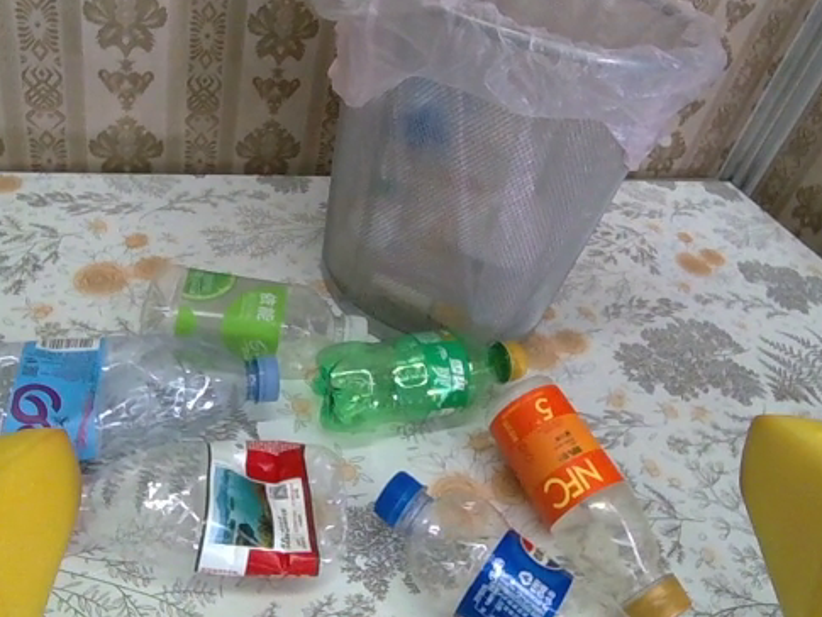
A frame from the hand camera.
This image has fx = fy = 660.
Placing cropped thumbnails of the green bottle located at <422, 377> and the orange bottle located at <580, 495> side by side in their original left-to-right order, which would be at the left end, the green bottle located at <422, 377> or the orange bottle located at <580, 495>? the green bottle
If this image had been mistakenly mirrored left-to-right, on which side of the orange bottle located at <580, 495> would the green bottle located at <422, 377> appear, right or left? right
